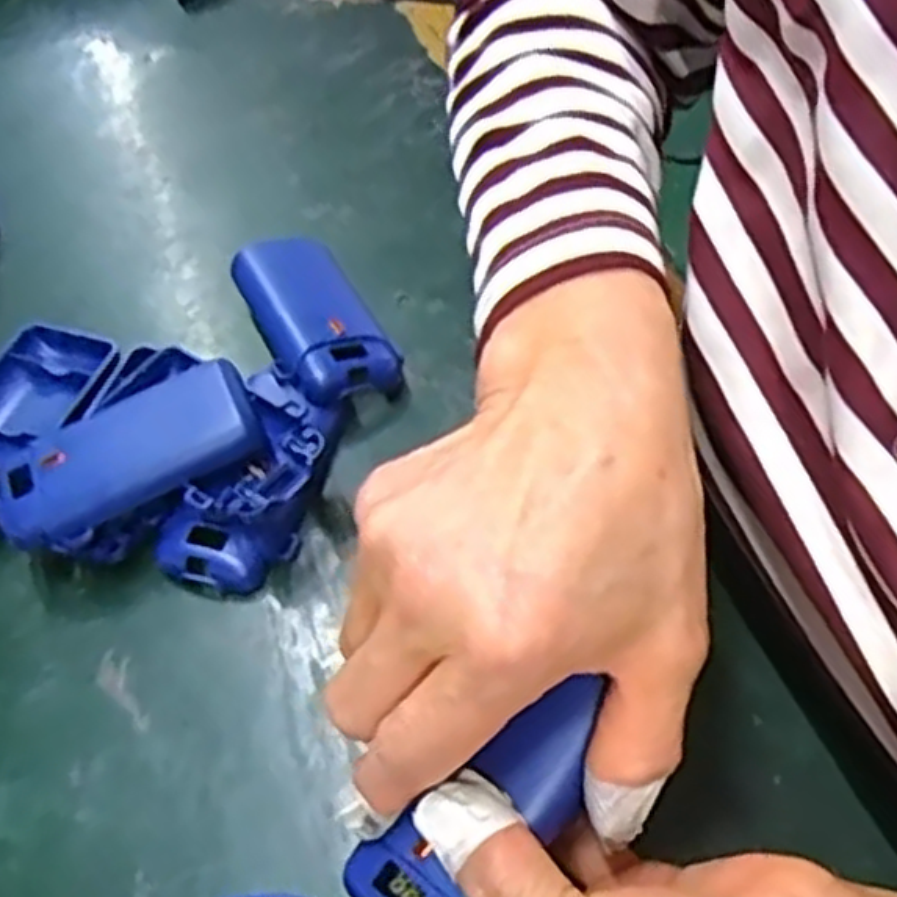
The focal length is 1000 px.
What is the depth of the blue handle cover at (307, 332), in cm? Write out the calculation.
Edge pixels: (282, 238), (391, 396)
True span ≈ 7.8 cm
Apparent span = √((391 - 282)² + (396 - 238)²) = 192 px
Distance from the camera = focal length · true span / apparent span = 1000 · 7.8 / 192 = 40.6 cm
